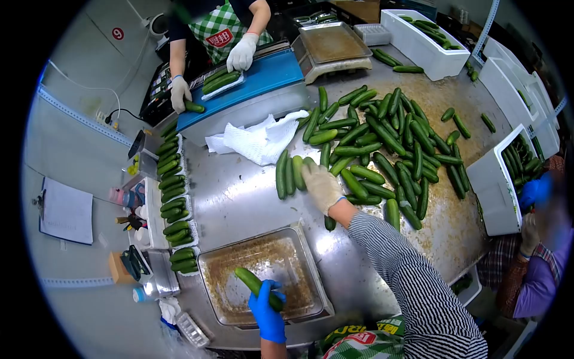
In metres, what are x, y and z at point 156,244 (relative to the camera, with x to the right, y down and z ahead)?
(-0.579, 0.255, 0.539)

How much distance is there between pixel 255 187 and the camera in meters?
0.615

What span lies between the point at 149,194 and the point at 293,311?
2.418 ft

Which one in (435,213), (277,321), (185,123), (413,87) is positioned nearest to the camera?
(277,321)

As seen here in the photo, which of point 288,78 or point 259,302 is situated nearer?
point 259,302

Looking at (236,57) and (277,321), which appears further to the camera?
(236,57)

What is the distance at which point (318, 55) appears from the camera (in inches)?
23.85

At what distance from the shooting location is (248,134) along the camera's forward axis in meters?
0.604

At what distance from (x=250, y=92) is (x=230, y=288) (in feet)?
1.952

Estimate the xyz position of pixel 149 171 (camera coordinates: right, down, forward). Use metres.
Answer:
(-0.726, -0.051, 0.669)

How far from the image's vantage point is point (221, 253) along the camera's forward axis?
18.09 inches

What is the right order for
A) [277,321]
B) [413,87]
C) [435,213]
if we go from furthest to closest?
1. [413,87]
2. [435,213]
3. [277,321]

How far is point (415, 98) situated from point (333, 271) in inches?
29.22

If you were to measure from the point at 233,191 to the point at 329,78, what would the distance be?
1.978 ft

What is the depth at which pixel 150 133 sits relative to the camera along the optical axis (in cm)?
84.2

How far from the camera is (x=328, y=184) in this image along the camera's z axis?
1.554 feet

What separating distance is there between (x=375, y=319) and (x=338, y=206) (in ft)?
1.367

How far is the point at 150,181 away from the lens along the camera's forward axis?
63.4 cm

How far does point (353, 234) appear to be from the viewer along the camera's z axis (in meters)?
0.394

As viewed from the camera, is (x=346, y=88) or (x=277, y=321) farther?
(x=346, y=88)

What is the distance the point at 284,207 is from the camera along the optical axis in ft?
1.903

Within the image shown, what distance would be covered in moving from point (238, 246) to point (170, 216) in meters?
0.366

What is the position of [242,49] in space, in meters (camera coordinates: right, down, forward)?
(-0.192, -0.444, 0.473)
